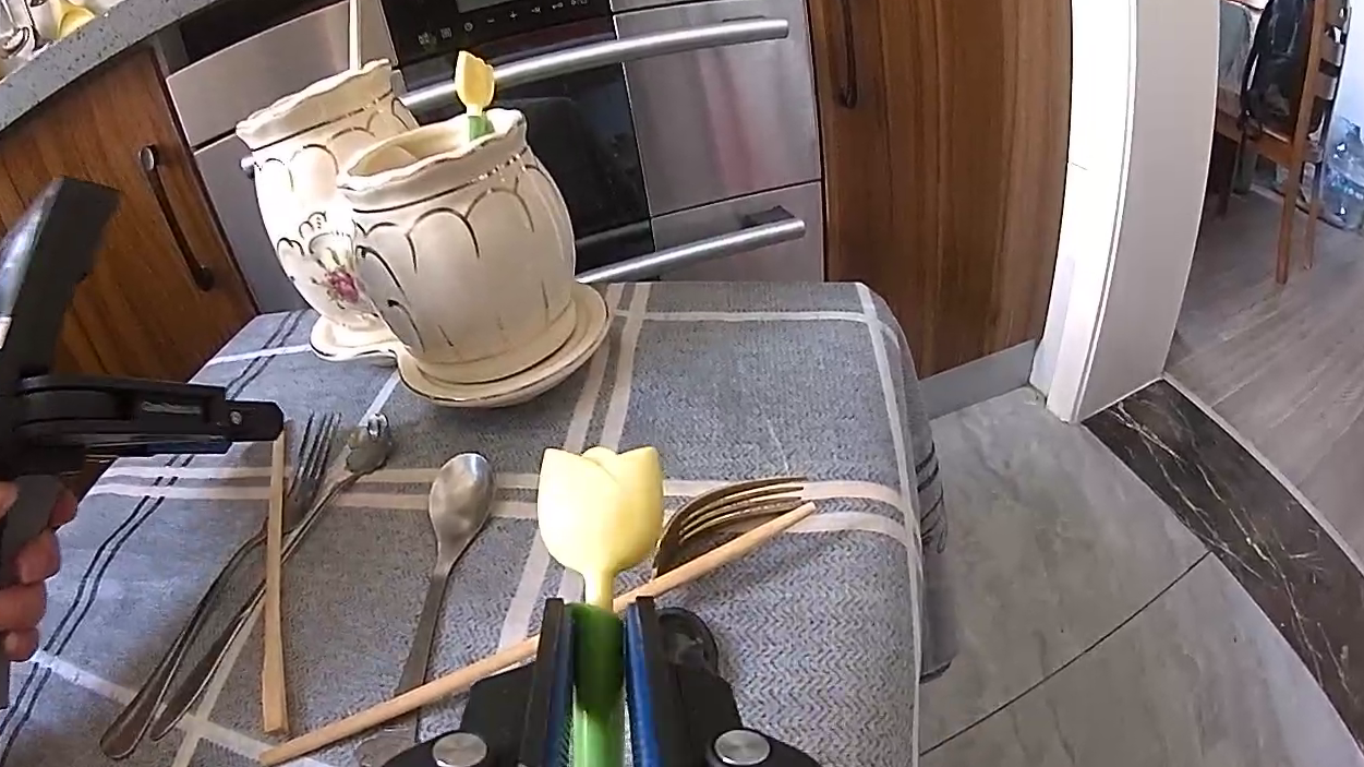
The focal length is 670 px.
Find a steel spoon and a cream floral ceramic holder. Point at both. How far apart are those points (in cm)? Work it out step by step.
Steel spoon: pixel (459, 496), depth: about 24.3 cm
Cream floral ceramic holder: pixel (436, 258), depth: about 23.3 cm
Offset in the image plane: about 8.8 cm
Depth offset = 24.3 - 23.3 = 1.0 cm
Straight-line distance = sqrt(offset in the image plane^2 + depth offset^2) = sqrt(8.8^2 + 1.0^2) = 8.9 cm
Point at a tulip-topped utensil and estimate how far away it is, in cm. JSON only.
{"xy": [473, 82], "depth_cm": 25.4}
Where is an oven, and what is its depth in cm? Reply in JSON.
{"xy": [687, 105], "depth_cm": 56.3}
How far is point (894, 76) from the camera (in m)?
0.581
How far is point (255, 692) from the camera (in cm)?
20.3
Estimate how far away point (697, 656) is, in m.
0.177
